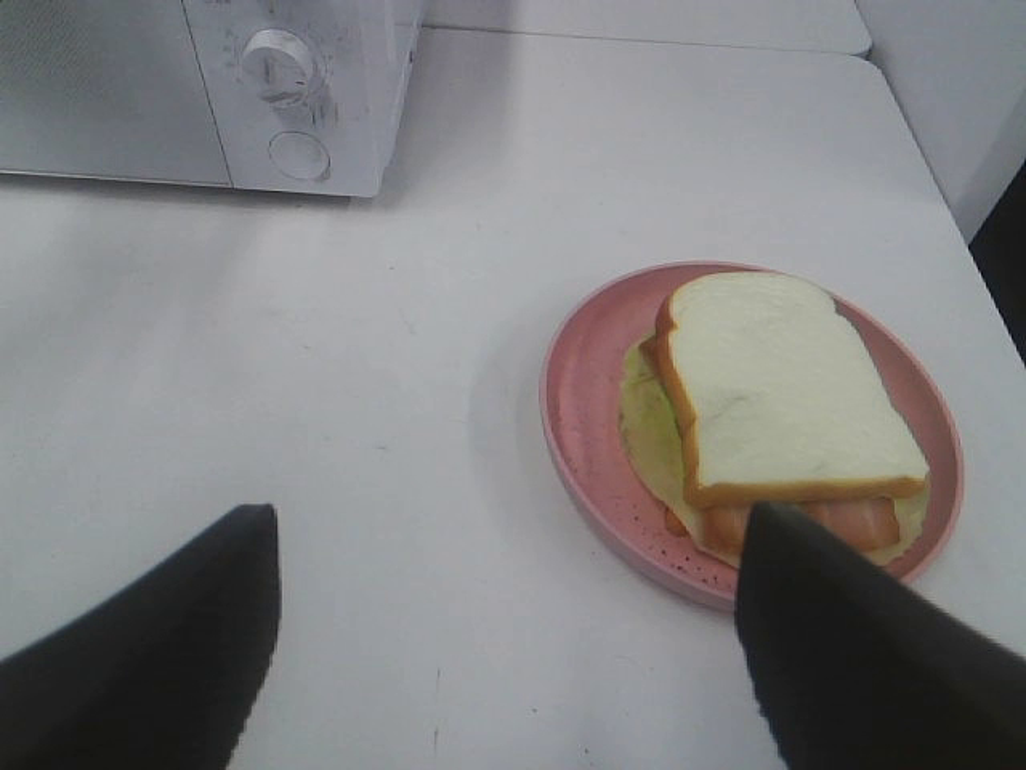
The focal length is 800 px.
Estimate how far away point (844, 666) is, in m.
0.090
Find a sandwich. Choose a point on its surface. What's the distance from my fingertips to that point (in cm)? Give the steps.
Where the fingertips would meet: pixel (514, 564), depth ≈ 12.0 cm
Sandwich: pixel (754, 397), depth ≈ 38.6 cm
Ahead = object depth - fingertip depth = 38.6 - 12.0 = 26.6 cm
Right of the fingertips ≈ 11.6 cm
Down from the fingertips ≈ -1.2 cm
Total distance = sqrt(ahead^2 + right^2 + down^2) = sqrt(26.6^2 + 11.6^2 + (-1.2)^2) = 29.0 cm
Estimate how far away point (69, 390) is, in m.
0.430
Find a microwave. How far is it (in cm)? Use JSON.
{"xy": [247, 95], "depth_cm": 45.8}
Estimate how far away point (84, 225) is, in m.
0.508
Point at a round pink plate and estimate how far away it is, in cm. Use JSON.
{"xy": [614, 316], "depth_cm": 45.8}
